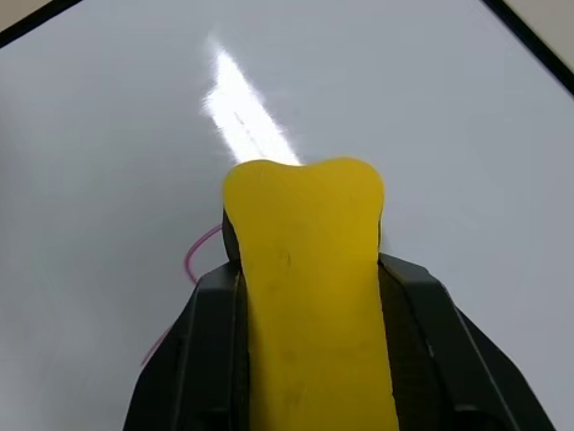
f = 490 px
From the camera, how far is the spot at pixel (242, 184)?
10 centimeters
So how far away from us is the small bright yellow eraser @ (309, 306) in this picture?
9 centimeters
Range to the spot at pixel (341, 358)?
8 centimeters
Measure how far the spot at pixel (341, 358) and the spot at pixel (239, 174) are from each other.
4 centimeters
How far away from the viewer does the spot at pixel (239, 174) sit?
10 centimeters
